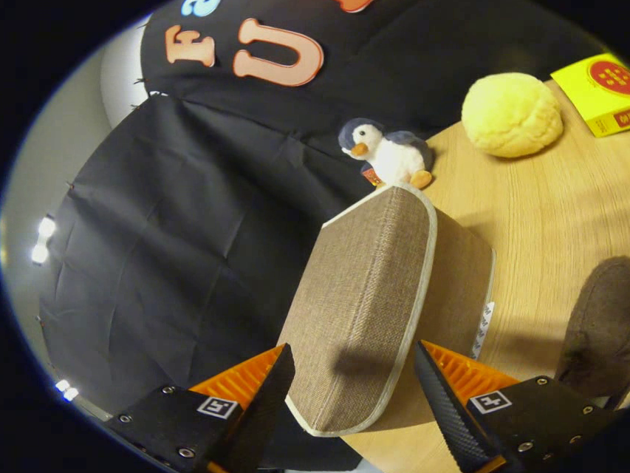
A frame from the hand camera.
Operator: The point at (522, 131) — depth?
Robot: About 7.7 inches
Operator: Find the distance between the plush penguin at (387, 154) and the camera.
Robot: About 18.4 inches
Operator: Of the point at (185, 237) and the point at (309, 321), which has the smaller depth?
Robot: The point at (309, 321)
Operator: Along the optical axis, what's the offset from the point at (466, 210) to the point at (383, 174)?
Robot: About 6.7 inches
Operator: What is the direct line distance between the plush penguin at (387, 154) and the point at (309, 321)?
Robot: About 15.9 inches
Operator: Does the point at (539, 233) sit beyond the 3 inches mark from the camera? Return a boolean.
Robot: True
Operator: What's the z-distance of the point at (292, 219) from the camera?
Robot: About 38.1 inches
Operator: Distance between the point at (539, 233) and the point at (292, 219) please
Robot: About 33.6 inches
